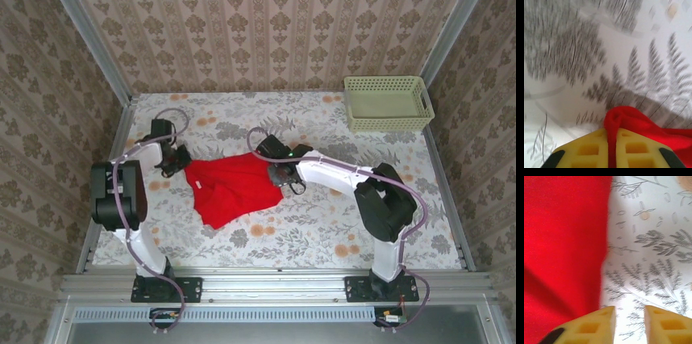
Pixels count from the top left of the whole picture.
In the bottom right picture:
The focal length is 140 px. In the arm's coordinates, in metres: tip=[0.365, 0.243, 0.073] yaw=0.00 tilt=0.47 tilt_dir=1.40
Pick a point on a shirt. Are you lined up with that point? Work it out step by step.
Shirt: at (557, 246)
Where the gripper would land: (625, 293)
Gap right in the image ≈ -0.068 m
Gap up in the image ≈ 0.052 m
Image right, in the arm's axes = (cos(yaw), sin(yaw)) = (cos(0.00), sin(0.00)) = (1.000, 0.000)
Image up, in the arm's axes = (-sin(yaw), cos(yaw)) = (0.000, 1.000)
Move = gap right × image right + gap up × image up = -0.068 × (1.000, 0.000) + 0.052 × (0.000, 1.000) = (-0.068, 0.052) m
New position = tip + move = (0.365, 0.243) + (-0.068, 0.052) = (0.297, 0.295) m
Length of the move = √((-0.068)² + 0.052²) = 0.086 m
Lined up (within 0.02 m)? 0.086 ≥ 0.02, so no
